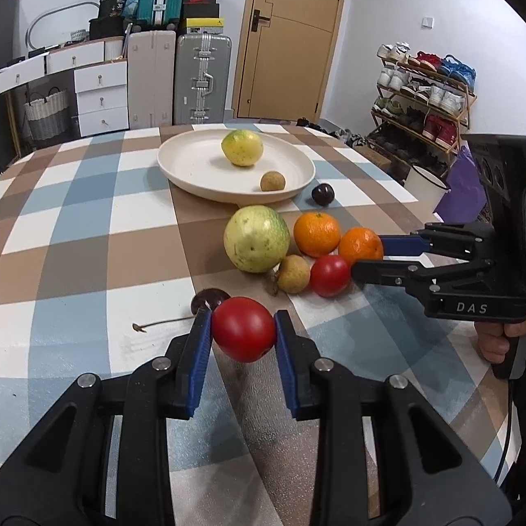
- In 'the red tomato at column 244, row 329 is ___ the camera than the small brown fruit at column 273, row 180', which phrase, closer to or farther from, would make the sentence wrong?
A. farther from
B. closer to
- A. farther from
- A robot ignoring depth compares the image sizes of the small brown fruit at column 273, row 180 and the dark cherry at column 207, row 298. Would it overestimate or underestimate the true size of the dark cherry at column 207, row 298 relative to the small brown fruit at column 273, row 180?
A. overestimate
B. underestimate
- A. overestimate
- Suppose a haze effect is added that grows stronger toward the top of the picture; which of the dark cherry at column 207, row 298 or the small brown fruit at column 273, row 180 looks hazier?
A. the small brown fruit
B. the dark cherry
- A. the small brown fruit
